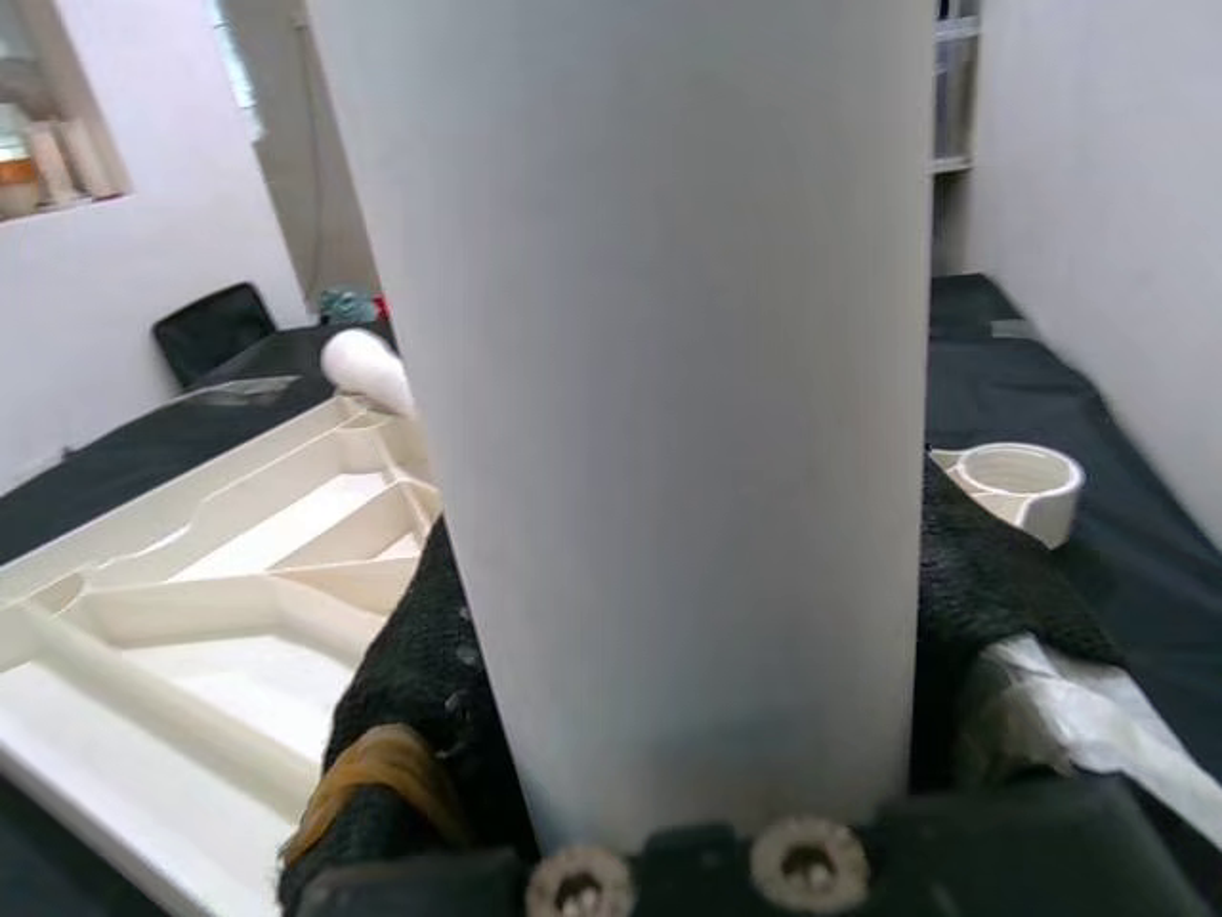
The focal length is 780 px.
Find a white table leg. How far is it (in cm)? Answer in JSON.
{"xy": [650, 383], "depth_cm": 5.6}
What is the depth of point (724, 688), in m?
0.06
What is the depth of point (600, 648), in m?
0.06
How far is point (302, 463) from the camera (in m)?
0.47
